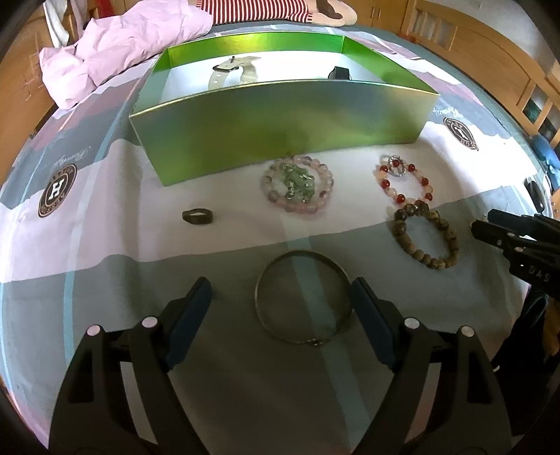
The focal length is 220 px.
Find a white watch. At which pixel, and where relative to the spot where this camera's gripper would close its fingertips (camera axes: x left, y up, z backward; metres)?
(231, 66), offset (0.047, 0.187, -0.037)

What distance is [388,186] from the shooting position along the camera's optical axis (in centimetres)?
16.8

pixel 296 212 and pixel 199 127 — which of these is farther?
pixel 296 212

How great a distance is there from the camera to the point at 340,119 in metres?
0.15

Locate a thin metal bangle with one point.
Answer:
(303, 298)

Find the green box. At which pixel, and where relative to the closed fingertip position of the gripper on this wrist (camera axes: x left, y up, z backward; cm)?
[280, 118], offset (0.0, 10.8, -1.0)

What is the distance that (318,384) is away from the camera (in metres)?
0.10

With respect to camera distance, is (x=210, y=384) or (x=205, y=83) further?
(x=205, y=83)

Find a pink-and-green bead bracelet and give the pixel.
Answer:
(298,187)

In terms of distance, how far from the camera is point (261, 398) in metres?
0.09

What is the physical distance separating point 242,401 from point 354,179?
7.12 inches

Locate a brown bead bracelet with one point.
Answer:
(425,236)

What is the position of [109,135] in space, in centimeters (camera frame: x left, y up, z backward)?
(22.5, 11.4, -19.8)

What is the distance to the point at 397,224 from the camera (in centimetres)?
14.7

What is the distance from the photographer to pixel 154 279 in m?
0.12

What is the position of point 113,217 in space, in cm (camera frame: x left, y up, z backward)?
(13.4, 0.3, -13.5)

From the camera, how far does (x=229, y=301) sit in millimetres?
120

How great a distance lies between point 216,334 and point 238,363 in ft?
0.07

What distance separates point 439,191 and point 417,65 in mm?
620

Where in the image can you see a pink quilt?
(133, 38)

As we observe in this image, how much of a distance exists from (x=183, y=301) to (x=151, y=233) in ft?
0.25

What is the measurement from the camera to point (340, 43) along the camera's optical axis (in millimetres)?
249

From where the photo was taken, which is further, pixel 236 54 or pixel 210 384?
pixel 236 54
